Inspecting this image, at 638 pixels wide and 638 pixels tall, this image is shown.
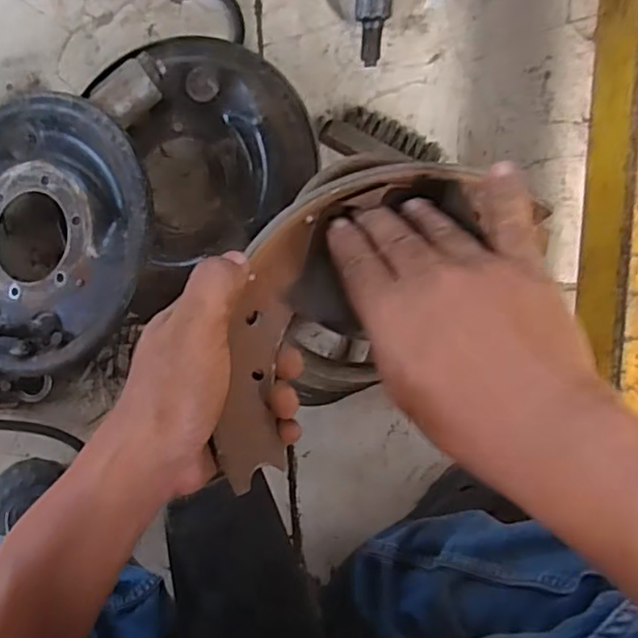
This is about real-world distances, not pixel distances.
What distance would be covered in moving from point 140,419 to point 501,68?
61.8 cm

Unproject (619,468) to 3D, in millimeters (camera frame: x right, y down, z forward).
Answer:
(106, 58, 245)

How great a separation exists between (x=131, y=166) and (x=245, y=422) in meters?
0.35

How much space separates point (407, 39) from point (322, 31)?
0.09 m

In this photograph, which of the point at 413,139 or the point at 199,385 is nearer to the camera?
the point at 199,385

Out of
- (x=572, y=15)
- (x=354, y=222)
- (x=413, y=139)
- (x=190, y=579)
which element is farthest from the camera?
(x=572, y=15)

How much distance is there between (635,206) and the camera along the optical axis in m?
0.56

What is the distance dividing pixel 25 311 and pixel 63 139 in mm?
176

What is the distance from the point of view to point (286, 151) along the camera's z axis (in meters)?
0.65

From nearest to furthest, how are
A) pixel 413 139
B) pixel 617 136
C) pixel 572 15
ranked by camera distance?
1. pixel 617 136
2. pixel 413 139
3. pixel 572 15

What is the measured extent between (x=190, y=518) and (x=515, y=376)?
0.28 meters

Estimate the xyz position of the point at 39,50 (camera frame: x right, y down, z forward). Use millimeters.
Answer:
(-317, -291, 690)

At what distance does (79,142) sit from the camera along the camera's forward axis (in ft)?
2.01

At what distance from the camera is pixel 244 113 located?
25.23 inches

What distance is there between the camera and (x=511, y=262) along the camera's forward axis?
304 millimetres

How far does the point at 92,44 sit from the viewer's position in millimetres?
698

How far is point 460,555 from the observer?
1.630 ft

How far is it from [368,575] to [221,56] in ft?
1.72

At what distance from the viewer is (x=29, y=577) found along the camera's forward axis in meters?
0.23

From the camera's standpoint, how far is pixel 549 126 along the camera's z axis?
745 millimetres

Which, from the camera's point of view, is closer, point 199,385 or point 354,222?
point 199,385

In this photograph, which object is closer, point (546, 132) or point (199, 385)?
point (199, 385)

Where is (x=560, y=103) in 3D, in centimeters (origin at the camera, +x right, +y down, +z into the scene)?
(23.2, -20.8, 74.8)
